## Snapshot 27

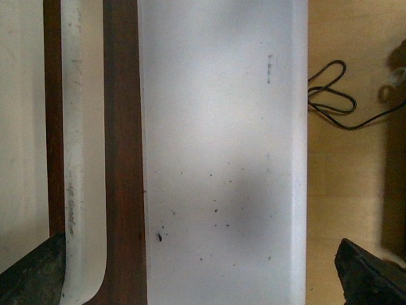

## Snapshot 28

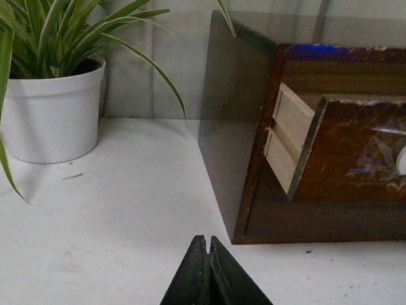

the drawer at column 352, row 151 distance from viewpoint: 190 mm
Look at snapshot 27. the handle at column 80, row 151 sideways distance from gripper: 37 mm left
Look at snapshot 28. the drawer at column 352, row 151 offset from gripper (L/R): 99 mm right
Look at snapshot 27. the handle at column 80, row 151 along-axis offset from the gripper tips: 7 mm
